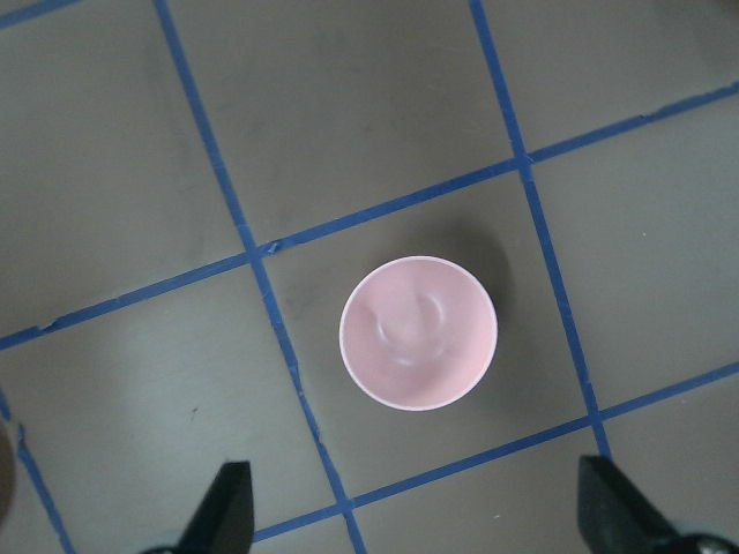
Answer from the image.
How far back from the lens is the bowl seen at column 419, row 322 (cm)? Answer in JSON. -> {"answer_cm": 44.4}
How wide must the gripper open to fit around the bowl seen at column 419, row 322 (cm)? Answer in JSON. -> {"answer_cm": 11.7}
